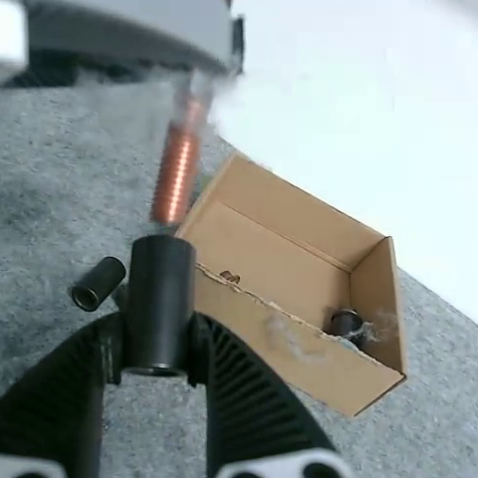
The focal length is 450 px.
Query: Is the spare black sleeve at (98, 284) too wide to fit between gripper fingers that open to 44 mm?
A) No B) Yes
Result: A
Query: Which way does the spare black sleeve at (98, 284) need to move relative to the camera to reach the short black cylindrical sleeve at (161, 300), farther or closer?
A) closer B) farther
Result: A
